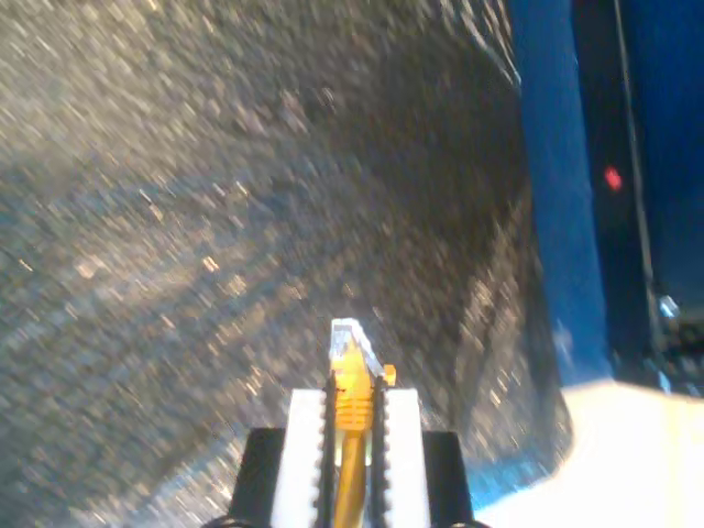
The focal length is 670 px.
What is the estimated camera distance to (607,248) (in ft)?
1.563

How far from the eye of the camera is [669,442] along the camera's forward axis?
0.478 metres

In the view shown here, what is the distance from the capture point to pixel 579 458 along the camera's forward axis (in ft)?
1.477

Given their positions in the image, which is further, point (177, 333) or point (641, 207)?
point (641, 207)

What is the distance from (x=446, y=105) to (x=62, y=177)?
212 millimetres

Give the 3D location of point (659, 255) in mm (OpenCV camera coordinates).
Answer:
(203, -4, 458)

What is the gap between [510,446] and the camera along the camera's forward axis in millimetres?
412

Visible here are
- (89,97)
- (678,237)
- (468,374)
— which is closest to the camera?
(89,97)

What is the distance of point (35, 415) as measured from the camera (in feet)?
1.029

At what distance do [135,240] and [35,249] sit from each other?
0.044 m

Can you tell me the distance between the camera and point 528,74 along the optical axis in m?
0.458

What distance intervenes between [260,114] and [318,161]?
1.56 inches

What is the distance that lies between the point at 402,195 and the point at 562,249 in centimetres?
15.0

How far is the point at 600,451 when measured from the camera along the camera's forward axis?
45.6 cm

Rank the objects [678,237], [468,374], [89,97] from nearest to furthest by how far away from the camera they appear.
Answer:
1. [89,97]
2. [468,374]
3. [678,237]

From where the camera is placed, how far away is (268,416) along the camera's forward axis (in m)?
0.228

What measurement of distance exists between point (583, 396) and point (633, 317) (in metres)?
0.065

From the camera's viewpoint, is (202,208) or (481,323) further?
(481,323)

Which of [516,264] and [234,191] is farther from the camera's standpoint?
[516,264]

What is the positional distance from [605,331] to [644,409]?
2.32 inches

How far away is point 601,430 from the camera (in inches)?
17.96

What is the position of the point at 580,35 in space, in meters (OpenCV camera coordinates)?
(0.151, -0.155, 0.464)

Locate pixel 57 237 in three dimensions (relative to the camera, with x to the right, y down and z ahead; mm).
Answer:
(-142, -12, 318)
